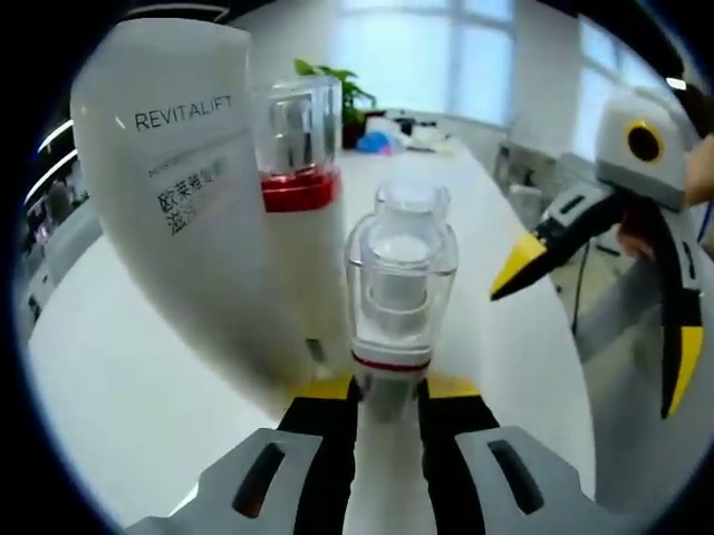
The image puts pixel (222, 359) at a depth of 54 mm.
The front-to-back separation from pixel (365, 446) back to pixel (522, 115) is 1311 mm.
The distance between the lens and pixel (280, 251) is 81 mm.
